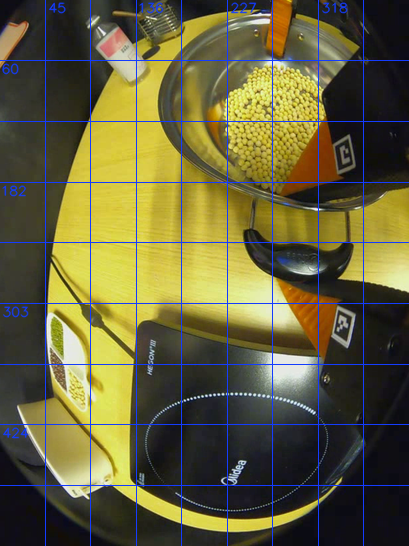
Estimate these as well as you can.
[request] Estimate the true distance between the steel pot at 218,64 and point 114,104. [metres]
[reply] Close to 0.258 meters.
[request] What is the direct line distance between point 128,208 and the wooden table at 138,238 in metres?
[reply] It's about 0.045 meters.
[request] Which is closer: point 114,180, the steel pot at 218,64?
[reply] Going with the steel pot at 218,64.
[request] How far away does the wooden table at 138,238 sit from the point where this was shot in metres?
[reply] It's 0.226 meters away.
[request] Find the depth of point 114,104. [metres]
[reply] Depth: 0.271 meters.
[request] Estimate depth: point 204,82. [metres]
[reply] 0.158 meters, roughly.
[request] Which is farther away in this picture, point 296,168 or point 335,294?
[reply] point 296,168
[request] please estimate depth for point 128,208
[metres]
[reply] 0.235 meters.
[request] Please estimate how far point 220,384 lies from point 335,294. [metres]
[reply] Close to 0.106 meters.
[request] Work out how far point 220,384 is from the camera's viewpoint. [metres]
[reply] Looks like 0.140 meters.
